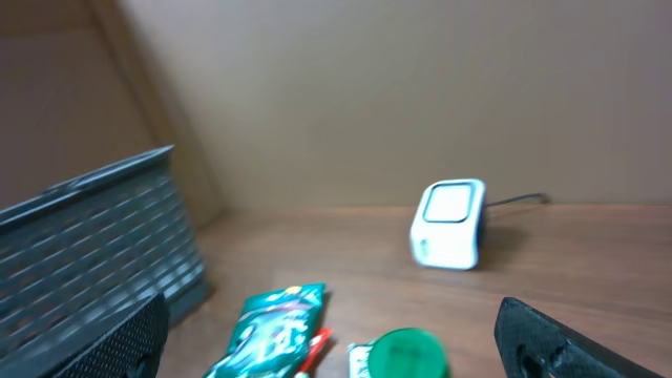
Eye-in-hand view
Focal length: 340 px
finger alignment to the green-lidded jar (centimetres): 5.9 right / 16.7 down
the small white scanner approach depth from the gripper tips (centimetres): 34.9
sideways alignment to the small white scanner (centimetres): 16.2 right
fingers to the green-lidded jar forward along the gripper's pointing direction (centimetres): 12.2
